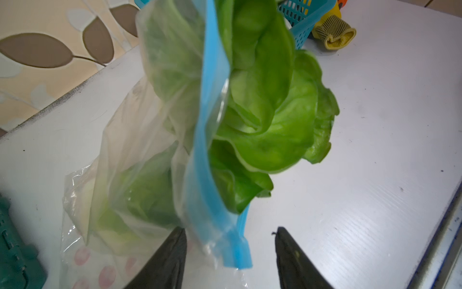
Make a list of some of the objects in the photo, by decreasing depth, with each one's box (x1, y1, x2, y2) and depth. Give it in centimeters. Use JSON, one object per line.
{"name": "yellow black glove", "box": [312, 3, 356, 50], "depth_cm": 33.5}
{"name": "clear plastic bag", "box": [59, 162, 250, 289], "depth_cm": 24.0}

